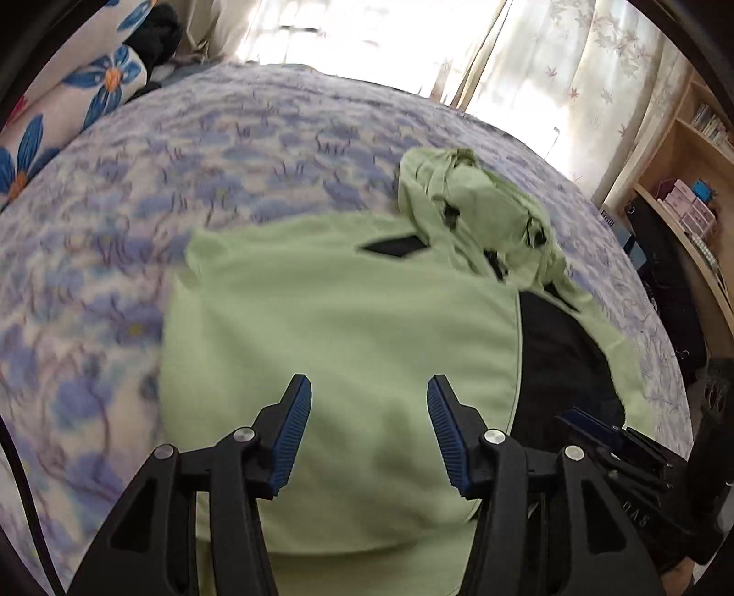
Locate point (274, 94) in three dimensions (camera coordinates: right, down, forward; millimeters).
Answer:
(-189, -449, 435)

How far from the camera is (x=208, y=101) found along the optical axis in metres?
0.367

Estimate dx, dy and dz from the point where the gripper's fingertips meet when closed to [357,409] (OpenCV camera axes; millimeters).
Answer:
(-4, 21, 23)

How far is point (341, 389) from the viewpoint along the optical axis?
0.519 ft

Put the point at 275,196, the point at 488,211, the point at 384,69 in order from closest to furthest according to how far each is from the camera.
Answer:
the point at 275,196
the point at 488,211
the point at 384,69

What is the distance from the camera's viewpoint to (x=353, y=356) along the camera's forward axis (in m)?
0.171

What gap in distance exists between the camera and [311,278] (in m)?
0.204

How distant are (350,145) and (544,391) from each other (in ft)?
1.319

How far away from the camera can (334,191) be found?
0.966ft

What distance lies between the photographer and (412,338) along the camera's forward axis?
0.185m

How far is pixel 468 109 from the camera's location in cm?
88.9

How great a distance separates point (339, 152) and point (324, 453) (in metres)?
0.371

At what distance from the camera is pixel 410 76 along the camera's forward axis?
815 millimetres

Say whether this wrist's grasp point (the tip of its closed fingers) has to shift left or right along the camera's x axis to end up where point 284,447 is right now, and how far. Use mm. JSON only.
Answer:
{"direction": "left", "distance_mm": 25}

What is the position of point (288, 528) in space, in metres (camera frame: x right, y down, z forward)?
(-0.037, 0.104, 0.102)

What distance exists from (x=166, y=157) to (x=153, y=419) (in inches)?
12.81

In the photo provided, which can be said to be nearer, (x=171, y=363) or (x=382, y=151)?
(x=171, y=363)

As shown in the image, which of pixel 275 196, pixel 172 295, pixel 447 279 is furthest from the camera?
pixel 275 196

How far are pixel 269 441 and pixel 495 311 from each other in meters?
0.206

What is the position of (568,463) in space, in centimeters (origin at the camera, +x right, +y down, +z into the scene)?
(5.8, 4.4, 5.7)

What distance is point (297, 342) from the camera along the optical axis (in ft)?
0.554

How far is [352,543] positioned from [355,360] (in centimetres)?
10.7

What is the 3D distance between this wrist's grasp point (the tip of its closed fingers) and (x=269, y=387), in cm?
5.6

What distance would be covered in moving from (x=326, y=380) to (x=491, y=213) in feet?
0.908

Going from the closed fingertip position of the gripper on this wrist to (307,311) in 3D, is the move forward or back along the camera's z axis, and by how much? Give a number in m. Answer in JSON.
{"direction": "forward", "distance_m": 0.054}

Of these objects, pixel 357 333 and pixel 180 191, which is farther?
pixel 180 191
